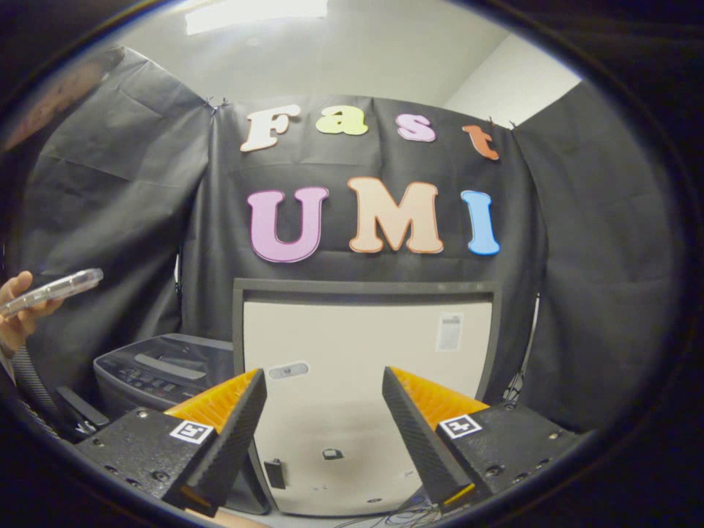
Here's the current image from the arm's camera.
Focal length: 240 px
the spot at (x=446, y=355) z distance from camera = 27 centimeters
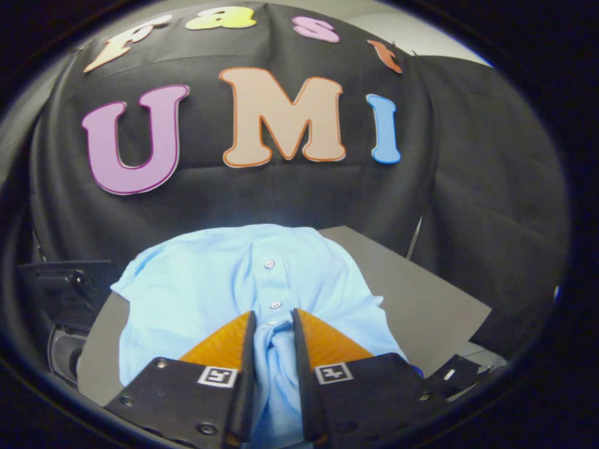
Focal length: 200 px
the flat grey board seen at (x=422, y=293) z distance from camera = 18 centimeters
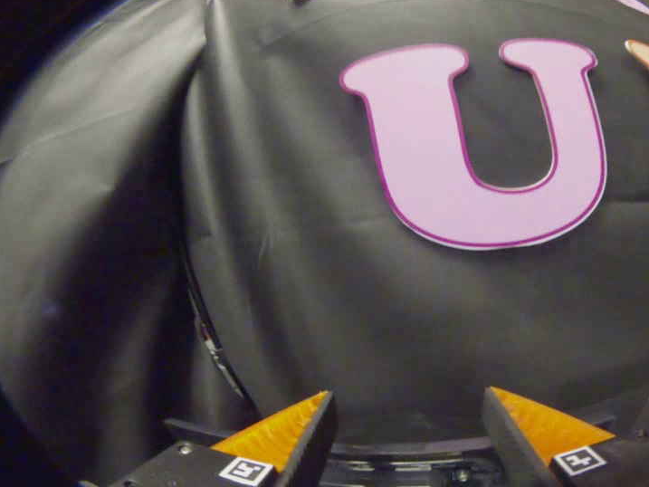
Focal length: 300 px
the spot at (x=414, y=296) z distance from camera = 33 centimeters
